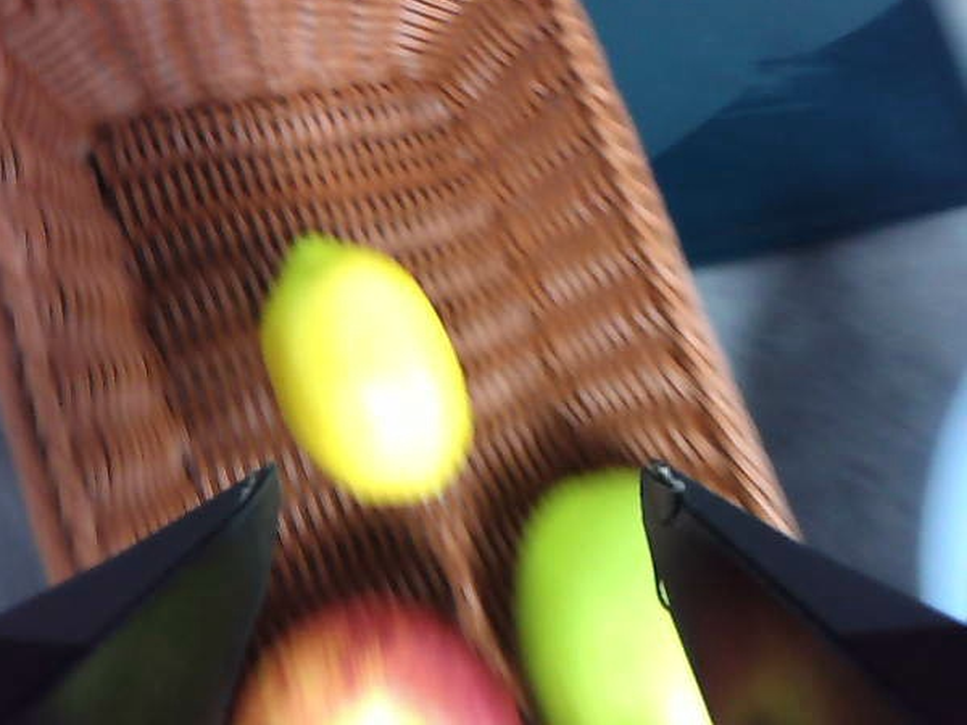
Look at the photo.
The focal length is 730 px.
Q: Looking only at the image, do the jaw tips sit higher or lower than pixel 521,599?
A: higher
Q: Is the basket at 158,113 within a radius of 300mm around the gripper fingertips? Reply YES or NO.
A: YES
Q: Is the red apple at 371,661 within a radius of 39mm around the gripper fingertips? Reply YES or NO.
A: NO
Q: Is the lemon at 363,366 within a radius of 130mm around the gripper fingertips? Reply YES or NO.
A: YES
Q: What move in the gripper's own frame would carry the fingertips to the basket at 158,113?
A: left by 103mm, up by 56mm and forward by 153mm
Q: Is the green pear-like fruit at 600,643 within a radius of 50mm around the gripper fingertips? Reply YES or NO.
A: NO
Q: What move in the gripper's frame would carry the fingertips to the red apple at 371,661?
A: left by 23mm, down by 61mm and forward by 31mm
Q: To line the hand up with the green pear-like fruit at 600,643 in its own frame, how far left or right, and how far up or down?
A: right by 34mm and down by 68mm
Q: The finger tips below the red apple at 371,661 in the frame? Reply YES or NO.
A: NO
